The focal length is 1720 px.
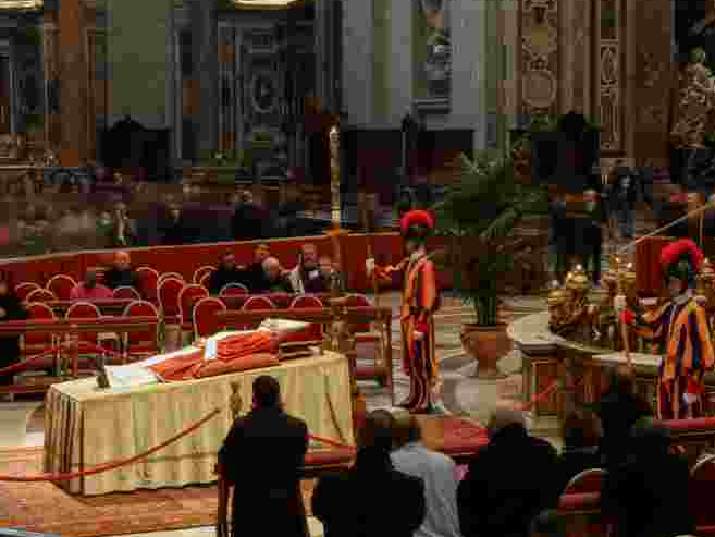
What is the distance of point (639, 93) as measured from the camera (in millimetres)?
30967

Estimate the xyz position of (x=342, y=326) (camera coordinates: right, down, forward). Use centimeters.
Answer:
(-12, 44, 1326)

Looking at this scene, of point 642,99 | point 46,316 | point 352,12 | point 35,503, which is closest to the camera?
point 35,503

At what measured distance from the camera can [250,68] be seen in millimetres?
42691

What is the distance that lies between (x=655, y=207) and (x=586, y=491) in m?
21.0

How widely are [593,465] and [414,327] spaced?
640 centimetres

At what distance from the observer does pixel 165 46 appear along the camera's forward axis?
40989 mm

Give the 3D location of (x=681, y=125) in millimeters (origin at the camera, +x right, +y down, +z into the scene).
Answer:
(5857, -2575, 30994)

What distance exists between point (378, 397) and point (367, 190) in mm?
20231

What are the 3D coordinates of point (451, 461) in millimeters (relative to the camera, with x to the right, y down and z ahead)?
(422, 868, 7751)

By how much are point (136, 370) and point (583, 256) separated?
38.0 feet

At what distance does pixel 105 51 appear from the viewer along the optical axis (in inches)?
1617

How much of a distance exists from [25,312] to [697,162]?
1657cm

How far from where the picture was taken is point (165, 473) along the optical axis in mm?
12084

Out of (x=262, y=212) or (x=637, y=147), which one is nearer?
(x=262, y=212)

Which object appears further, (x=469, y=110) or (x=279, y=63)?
(x=279, y=63)

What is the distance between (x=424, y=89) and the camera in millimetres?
35532

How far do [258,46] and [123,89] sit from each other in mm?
3774

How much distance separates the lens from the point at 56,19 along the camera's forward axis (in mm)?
41324

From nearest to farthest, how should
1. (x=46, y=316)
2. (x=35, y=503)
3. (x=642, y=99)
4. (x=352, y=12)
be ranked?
1. (x=35, y=503)
2. (x=46, y=316)
3. (x=642, y=99)
4. (x=352, y=12)

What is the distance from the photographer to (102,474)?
1182 cm

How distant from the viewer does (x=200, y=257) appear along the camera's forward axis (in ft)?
74.8

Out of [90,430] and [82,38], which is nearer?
[90,430]
